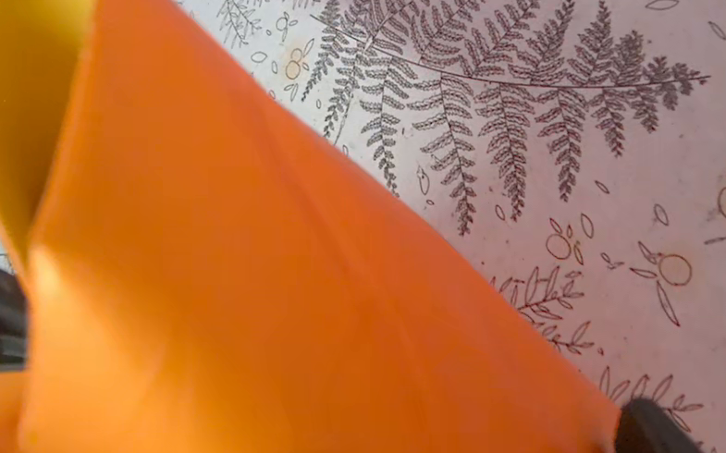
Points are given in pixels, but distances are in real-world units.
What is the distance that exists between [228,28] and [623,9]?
19.4cm

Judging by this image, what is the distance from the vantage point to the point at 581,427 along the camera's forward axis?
9.6cm

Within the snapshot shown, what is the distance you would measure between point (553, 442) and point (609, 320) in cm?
11.3

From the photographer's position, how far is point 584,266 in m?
0.196

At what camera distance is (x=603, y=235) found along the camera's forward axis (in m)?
0.192

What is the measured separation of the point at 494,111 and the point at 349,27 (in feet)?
0.261

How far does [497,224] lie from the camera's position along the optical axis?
8.42 inches

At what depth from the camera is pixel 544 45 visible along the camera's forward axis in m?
0.206

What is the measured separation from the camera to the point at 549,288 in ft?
0.663

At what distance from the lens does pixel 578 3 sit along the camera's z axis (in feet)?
0.655

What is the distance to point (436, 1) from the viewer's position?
0.766ft

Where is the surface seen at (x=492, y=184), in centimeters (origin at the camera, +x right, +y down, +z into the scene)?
(4.5, -1.5, 21.5)

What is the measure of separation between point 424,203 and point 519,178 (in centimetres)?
3.8

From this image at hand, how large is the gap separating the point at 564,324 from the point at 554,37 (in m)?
0.087

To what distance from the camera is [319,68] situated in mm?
268

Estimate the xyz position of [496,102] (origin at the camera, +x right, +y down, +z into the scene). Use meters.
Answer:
(0.048, -0.042, 0.216)

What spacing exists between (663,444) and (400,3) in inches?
7.58

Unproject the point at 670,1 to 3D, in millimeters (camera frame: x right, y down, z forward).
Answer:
(97, -66, 182)
